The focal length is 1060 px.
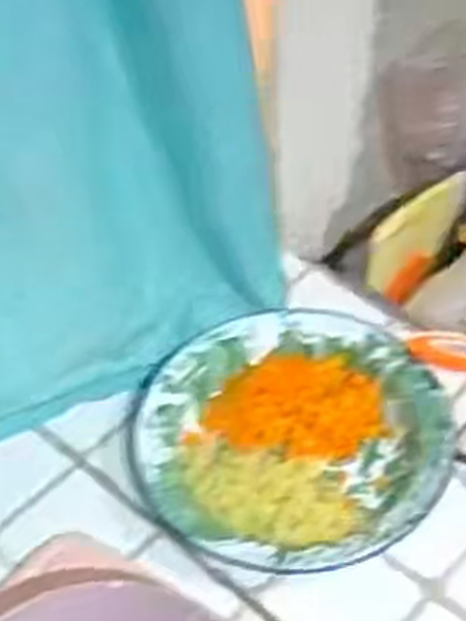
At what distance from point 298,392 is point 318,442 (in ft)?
0.141

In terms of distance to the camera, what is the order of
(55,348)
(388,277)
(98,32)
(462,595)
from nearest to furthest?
(98,32)
(462,595)
(55,348)
(388,277)

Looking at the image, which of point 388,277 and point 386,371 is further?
point 388,277

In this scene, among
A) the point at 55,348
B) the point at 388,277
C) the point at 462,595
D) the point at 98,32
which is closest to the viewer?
the point at 98,32

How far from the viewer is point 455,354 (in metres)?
0.763

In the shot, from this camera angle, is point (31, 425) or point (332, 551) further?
point (31, 425)

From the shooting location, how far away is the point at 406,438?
73.5cm

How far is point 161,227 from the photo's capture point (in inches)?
27.80

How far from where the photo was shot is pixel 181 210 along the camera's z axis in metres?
0.705

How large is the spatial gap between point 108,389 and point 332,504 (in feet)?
0.614

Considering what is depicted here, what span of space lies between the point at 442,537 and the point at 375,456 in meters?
0.075

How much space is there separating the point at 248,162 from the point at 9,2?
214mm

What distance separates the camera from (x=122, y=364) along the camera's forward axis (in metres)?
0.764

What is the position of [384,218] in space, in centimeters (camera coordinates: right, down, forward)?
(12.5, -7.5, 88.3)

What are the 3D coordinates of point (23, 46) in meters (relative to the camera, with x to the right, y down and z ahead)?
(-0.106, -0.133, 0.567)

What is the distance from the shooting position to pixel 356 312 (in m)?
0.802

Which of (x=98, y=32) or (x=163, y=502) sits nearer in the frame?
(x=98, y=32)

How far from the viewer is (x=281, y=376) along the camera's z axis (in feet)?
2.485

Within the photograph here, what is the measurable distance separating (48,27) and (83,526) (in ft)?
1.061

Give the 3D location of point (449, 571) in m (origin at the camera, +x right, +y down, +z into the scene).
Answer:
(0.141, 0.169, 0.666)

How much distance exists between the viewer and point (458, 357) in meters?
0.762

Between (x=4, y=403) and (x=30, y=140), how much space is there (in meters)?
0.206

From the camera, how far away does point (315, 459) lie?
717 mm
